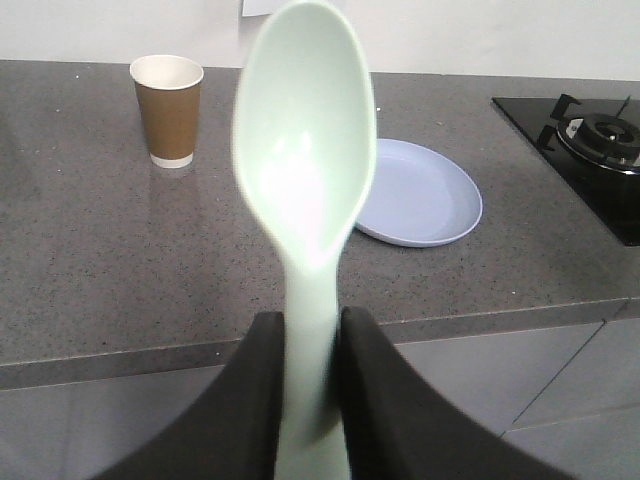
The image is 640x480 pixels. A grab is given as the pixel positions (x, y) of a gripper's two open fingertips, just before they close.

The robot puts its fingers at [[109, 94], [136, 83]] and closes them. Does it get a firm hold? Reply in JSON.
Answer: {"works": false, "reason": "finger_hits_object"}

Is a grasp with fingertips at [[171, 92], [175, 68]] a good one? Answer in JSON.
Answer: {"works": true}

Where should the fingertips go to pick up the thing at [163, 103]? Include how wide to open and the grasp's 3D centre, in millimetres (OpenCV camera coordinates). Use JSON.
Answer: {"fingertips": [[137, 107], [208, 98]], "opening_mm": 90, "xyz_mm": [-171, -150, 624]}

